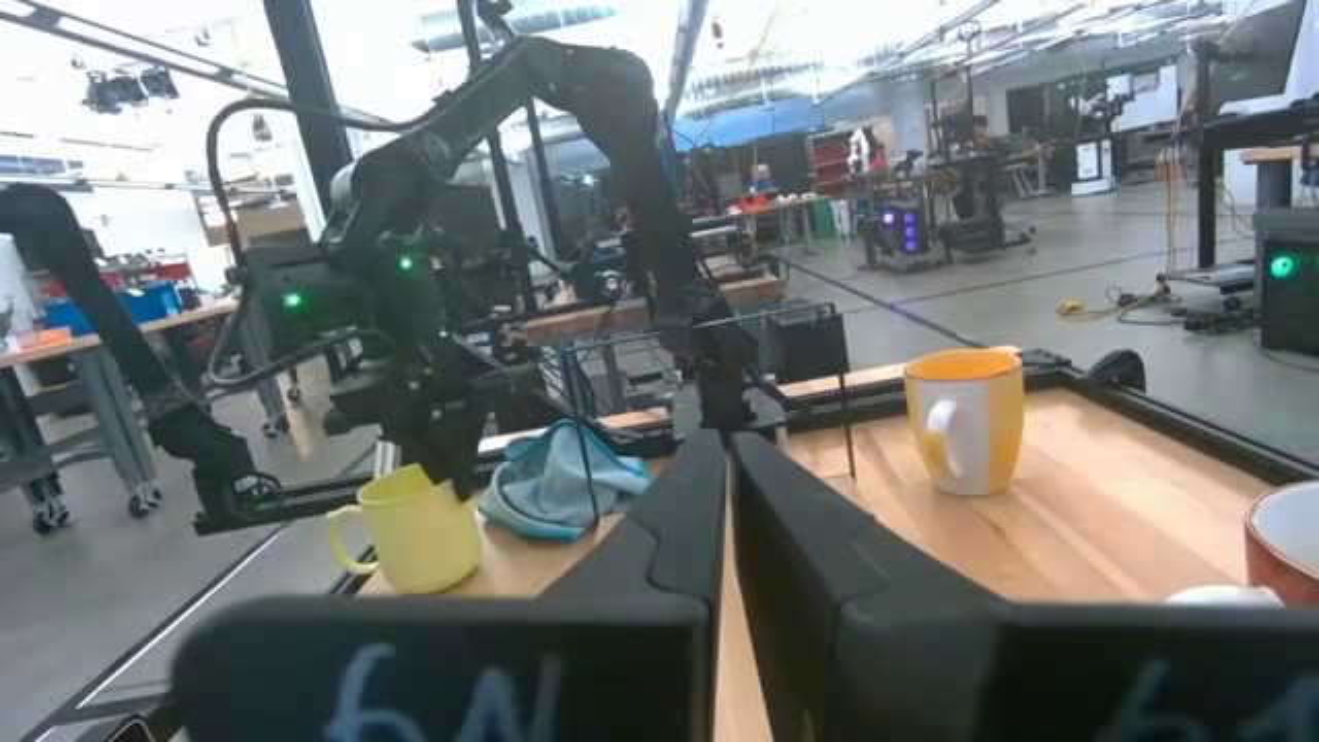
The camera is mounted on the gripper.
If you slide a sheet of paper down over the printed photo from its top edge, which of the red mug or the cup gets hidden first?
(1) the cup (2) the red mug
(1) the cup
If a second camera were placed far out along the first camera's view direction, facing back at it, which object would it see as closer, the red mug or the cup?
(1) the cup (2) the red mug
(1) the cup
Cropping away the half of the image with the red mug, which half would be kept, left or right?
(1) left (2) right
(1) left
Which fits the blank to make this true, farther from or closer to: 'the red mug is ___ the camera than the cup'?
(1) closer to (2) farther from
(1) closer to
